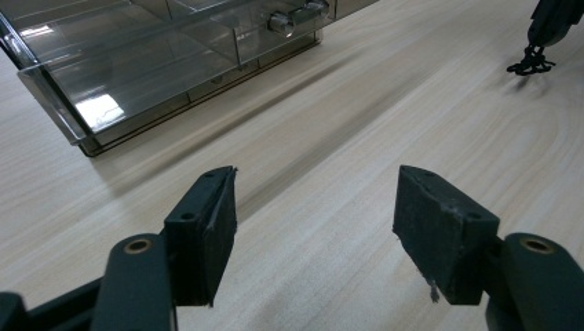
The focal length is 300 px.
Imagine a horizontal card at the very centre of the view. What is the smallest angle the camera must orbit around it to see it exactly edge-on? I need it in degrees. roughly 45 degrees
